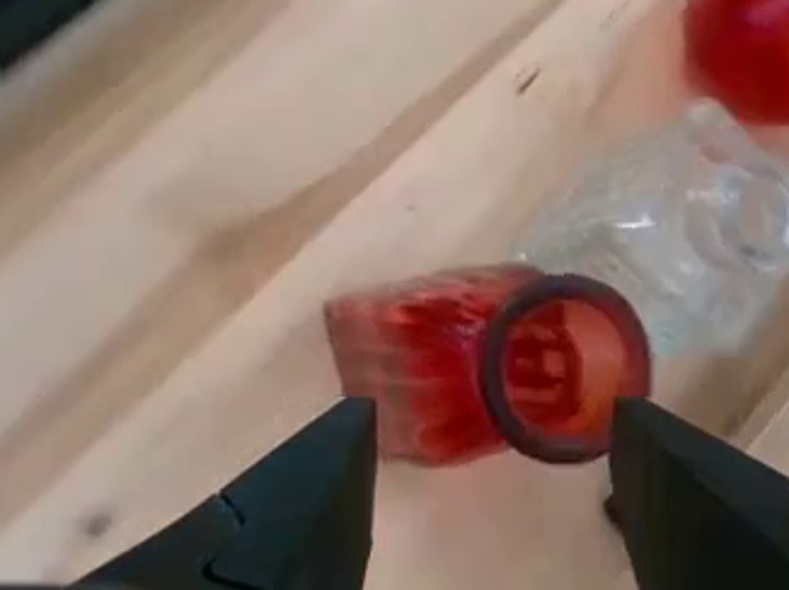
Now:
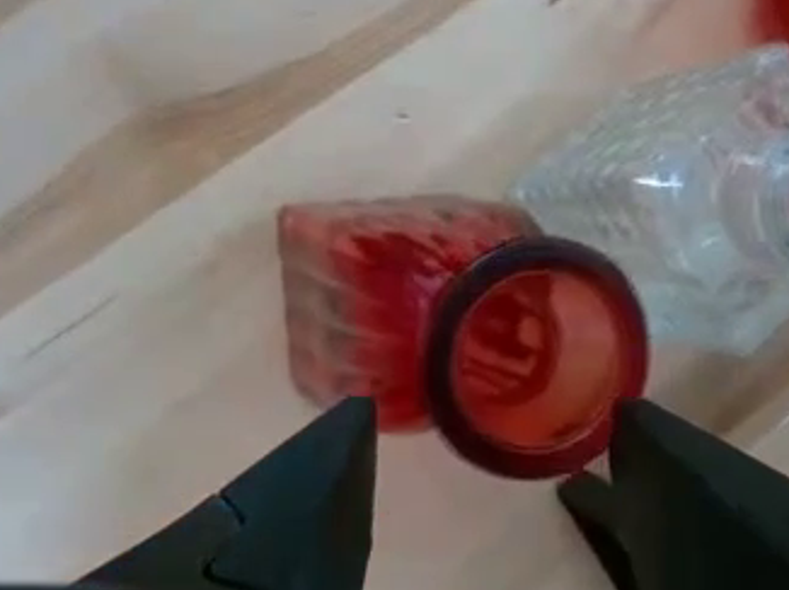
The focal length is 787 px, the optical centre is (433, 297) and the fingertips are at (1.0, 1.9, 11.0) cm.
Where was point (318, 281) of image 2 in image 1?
[371, 352]
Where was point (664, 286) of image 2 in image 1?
[657, 308]
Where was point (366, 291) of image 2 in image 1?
[416, 347]
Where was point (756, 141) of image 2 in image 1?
[705, 178]
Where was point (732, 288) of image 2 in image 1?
[713, 301]
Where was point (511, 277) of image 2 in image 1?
[533, 311]
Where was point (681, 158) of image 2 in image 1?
[649, 202]
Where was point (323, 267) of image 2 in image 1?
[374, 339]
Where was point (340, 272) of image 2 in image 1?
[390, 338]
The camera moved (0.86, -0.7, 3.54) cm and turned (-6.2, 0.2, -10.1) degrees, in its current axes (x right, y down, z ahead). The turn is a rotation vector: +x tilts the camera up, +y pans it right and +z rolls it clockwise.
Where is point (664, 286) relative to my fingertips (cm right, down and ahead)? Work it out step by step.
Match in image 1: (657, 308)
Lens distortion: small
With the camera's turn undone = (657, 308) rotated by (6.2, -0.2, 10.1) degrees = (657, 262)
Disparity in y = 262 - 286 = -24 px
Pixels from centre = 262 - 297 = -35 px
Depth = (focal length · move down - pixels from centre · move ahead) / disparity = (787 · (-0.7) - (-35) · 3.54) / (-24) = (-550.9 - (-123.9)) / (-24) = -427 / (-24) = 17.8 cm
Right of the camera = (x - centre x) · depth / focal length = (664 - 433) · 17.8 / 787 = 5.2 cm
Down from the camera = (y - centre y) · depth / focal length = (286 - 297) · 17.8 / 787 = -0.2 cm
Offset = (right, down, depth) - fingertips = (5.2, -0.2, 17.8) - (1.0, 1.9, 11.0) = (4.2, -2.1, 6.8) cm
Between the fingers? no
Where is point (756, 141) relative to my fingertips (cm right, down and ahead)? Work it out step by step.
Match in image 1: (705, 178)
Lens distortion: small
With the camera's turn undone = (705, 178) rotated by (6.2, -0.2, 10.1) degrees = (732, 141)
Disparity in x = 732 - 756 = -24 px
Pixels from centre = 732 - 433 = 299 px
Depth = (focal length · move right - pixels from centre · move ahead) / disparity = (787 · 0.86 - 299 · 3.54) / (-24) = (676.82 - 1058.46) / (-24) = -381.64 / (-24) = 15.9 cm
Right of the camera = (x - centre x) · depth / focal length = (756 - 433) · 15.9 / 787 = 6.5 cm
Down from the camera = (y - centre y) · depth / focal length = (141 - 297) · 15.9 / 787 = -3.2 cm
Offset = (right, down, depth) - fingertips = (6.5, -3.2, 15.9) - (1.0, 1.9, 11.0) = (5.5, -5.1, 4.9) cm
Between the fingers? no
